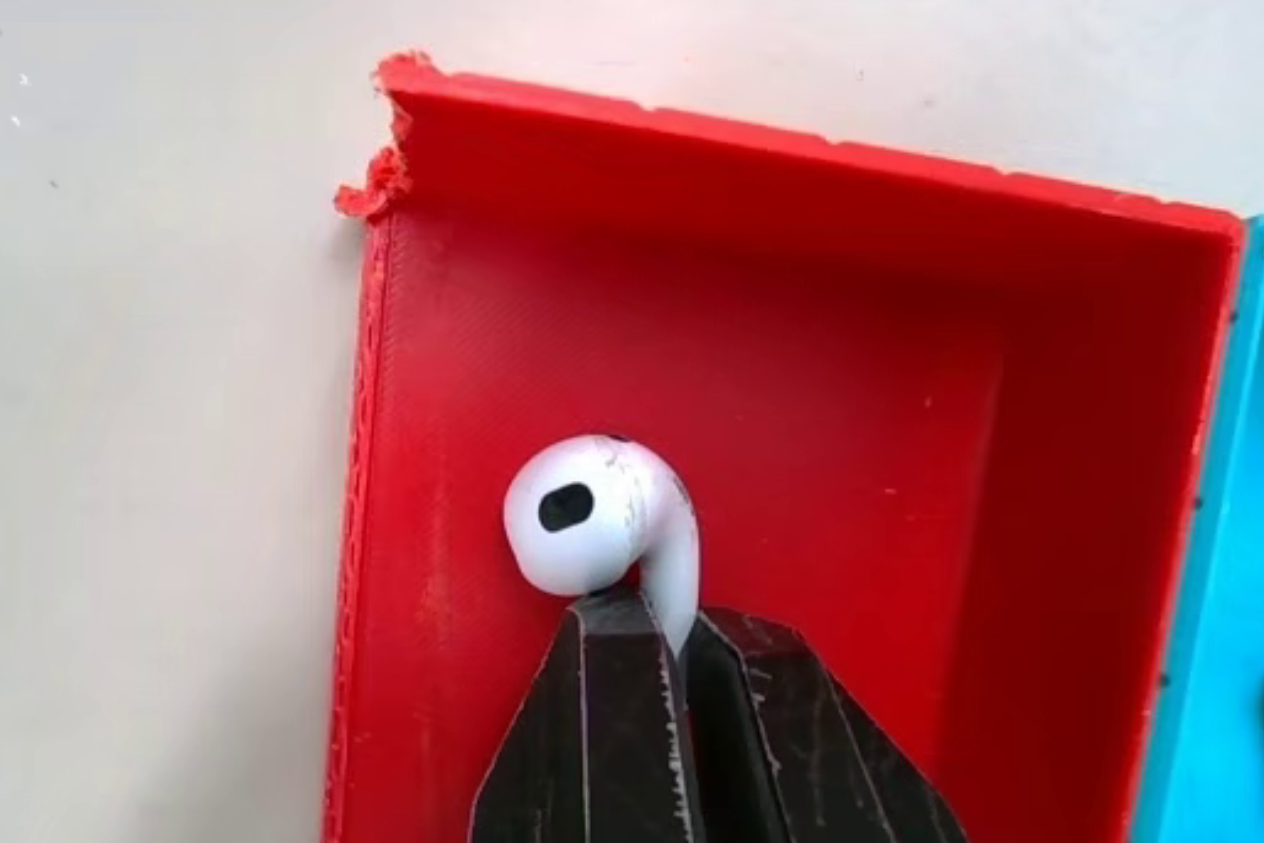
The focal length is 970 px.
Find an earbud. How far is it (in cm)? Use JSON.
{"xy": [596, 505], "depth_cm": 9.3}
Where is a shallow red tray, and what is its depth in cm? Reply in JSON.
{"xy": [918, 377], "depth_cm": 10.8}
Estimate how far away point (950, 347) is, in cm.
10.8
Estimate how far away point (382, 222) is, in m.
0.096
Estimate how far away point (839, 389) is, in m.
0.107
